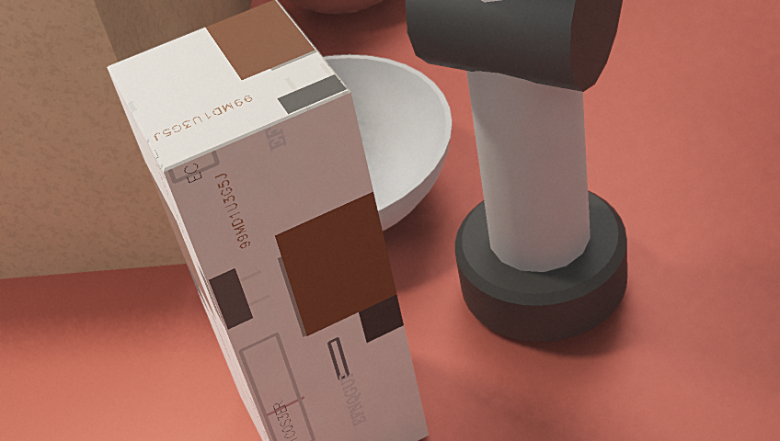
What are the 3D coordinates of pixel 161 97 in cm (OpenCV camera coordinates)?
(-8.1, -4.3, 41.3)

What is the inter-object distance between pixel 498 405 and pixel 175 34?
271 millimetres

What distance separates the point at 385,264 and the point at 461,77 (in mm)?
293

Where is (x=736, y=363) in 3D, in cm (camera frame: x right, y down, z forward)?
(16.1, 6.7, 54.4)

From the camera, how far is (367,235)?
445 mm

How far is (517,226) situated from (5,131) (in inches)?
10.21

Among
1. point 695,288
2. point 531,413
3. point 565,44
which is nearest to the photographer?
point 565,44

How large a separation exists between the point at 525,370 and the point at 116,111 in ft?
0.774

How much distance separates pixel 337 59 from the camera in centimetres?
68.4

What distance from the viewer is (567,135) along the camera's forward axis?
0.504 metres

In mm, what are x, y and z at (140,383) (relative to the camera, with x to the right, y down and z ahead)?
(-127, 83, 591)

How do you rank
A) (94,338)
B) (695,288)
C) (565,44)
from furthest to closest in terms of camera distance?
1. (94,338)
2. (695,288)
3. (565,44)

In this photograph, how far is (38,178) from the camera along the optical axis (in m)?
0.606

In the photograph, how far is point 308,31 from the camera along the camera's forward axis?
789mm

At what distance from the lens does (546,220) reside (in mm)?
533

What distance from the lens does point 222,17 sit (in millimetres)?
743

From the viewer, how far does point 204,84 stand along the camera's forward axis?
415 mm

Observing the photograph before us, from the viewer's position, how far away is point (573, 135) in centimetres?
50.7

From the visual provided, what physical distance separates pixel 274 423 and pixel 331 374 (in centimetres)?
3.2

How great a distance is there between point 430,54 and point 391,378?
0.139m

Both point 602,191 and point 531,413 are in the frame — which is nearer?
point 531,413
